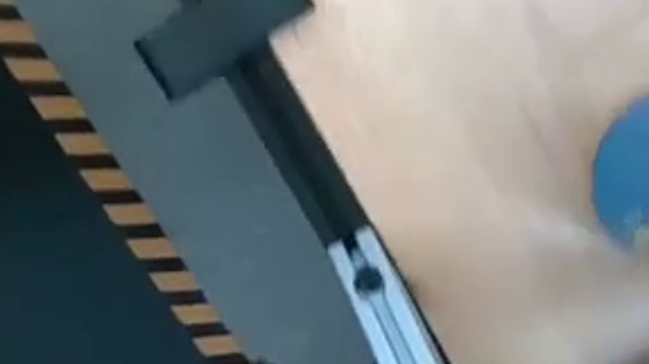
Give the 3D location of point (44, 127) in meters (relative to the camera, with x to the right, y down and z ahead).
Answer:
(-0.429, -0.082, 1.107)

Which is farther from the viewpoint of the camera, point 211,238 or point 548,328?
point 211,238

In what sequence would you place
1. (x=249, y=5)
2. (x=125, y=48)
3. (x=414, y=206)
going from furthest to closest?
1. (x=125, y=48)
2. (x=414, y=206)
3. (x=249, y=5)

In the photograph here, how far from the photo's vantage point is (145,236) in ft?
3.776

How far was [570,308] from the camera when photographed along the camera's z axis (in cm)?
28.9

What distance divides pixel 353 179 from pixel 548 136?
0.072 metres

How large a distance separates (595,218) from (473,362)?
0.241 ft

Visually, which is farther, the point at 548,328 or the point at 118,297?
the point at 118,297

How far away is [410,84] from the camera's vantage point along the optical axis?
273 millimetres

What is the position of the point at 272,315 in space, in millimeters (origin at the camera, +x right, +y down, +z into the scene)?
(-86, 220, 1183)

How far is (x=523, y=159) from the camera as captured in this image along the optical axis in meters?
0.278

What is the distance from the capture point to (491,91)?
0.896 feet

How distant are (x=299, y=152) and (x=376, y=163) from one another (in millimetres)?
29

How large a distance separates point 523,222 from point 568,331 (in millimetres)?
49

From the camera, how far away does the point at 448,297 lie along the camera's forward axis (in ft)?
0.947

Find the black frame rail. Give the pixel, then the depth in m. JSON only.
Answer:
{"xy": [290, 141], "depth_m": 0.277}

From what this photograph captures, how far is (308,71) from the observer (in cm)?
27.1

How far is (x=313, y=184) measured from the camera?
11.05 inches
